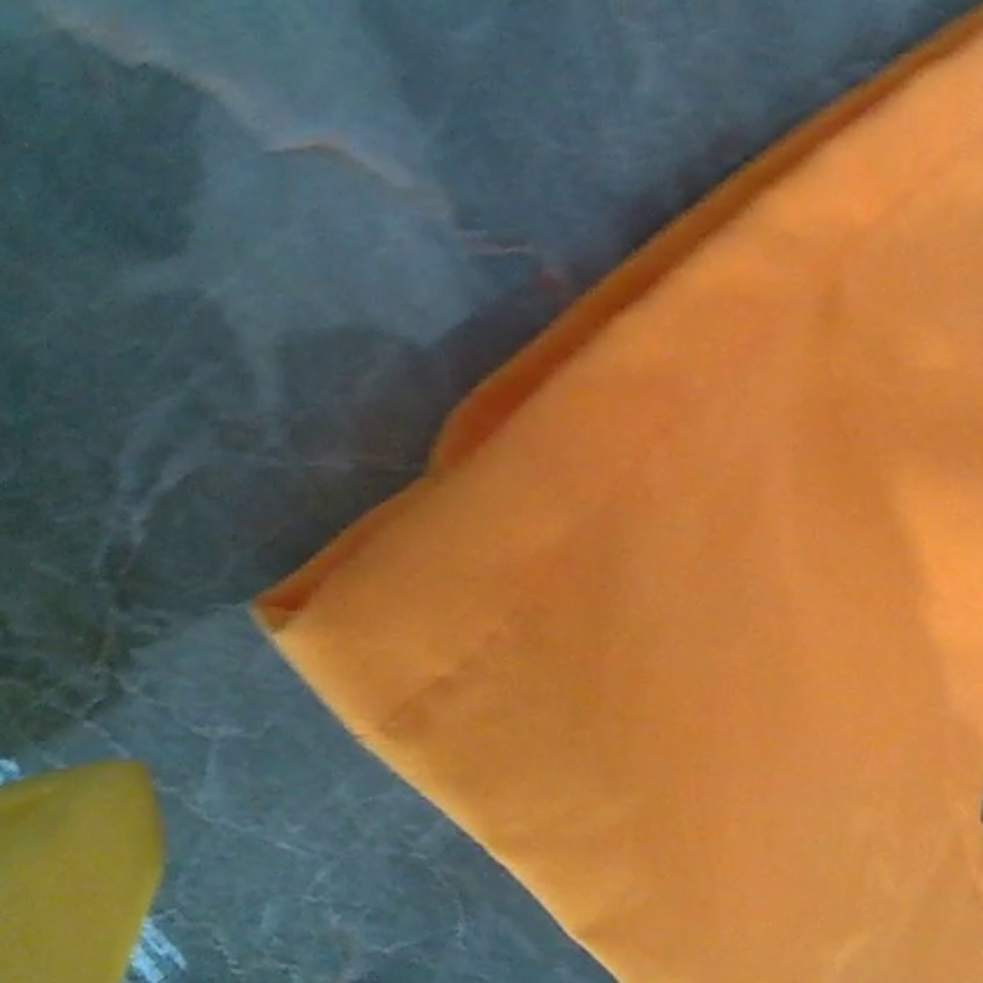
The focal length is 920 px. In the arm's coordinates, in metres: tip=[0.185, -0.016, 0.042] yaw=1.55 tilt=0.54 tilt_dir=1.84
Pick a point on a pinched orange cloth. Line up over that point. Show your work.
Pinched orange cloth: pixel (916, 461)
Going straight down, the gripper lands at: (474, 679)
Offset right in the picture ~ 0.092 m
Offset up in the picture ~ 0.009 m
Picture right, in the arm's axes = (cos(yaw), sin(yaw)) = (cos(1.55), sin(1.55)) = (0.021, 1.000)
Picture up, in the arm's axes = (-sin(yaw), cos(yaw)) = (-1.000, 0.021)
Move = offset right * picture right + offset up * picture up = 0.092 * (0.021, 1.000) + 0.009 * (-1.000, 0.021) = (-0.007, 0.092) m
Goal = tip + move = (0.185, -0.016) + (-0.007, 0.092) = (0.178, 0.076) m
Distance to move = sqrt((-0.007)**2 + 0.092**2) = 0.092 m
Lined up before the move (within 0.02 m)? 0.092 >= 0.02, so no
